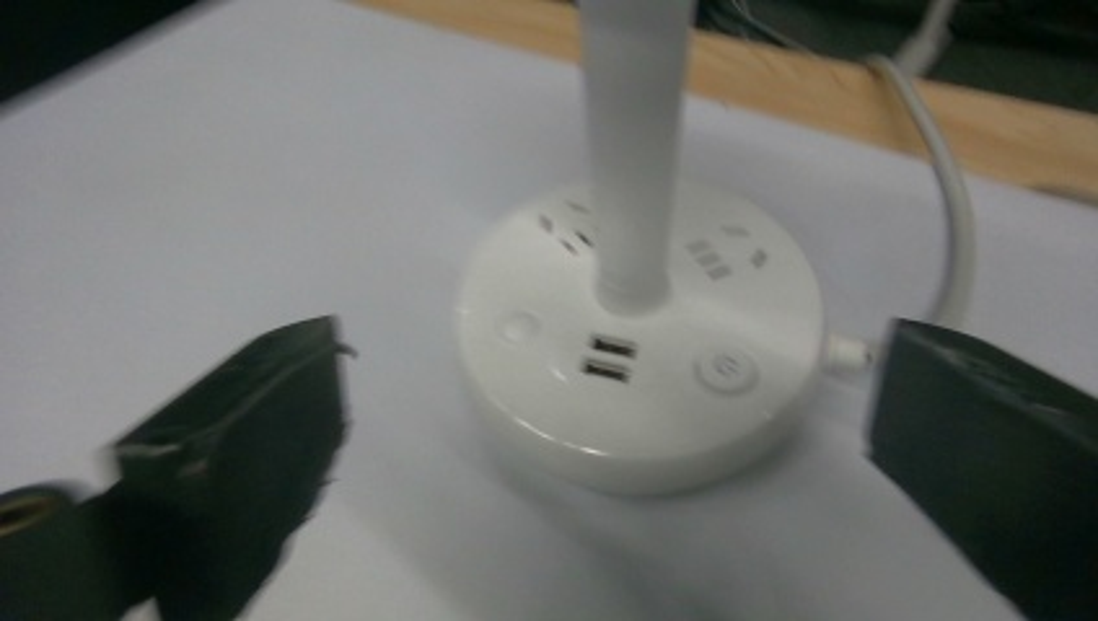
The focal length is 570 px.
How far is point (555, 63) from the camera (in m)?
0.328
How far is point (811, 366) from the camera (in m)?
0.159
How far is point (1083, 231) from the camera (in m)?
0.214
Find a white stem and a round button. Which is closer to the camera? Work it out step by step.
White stem: pixel (635, 29), depth ≈ 10.8 cm
Round button: pixel (726, 368), depth ≈ 15.8 cm
Compare the depths: 10.8 < 15.8
Closer to the camera: white stem
